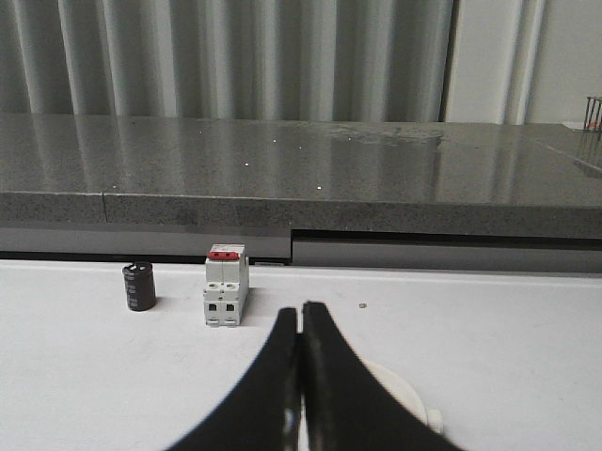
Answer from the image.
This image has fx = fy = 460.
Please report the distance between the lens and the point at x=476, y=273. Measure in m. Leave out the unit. 0.588
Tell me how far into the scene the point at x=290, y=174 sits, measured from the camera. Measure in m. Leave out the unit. 0.659
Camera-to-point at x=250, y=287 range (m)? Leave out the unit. 0.550
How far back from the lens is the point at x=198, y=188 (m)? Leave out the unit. 0.588
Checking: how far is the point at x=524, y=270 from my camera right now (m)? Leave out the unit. 0.590
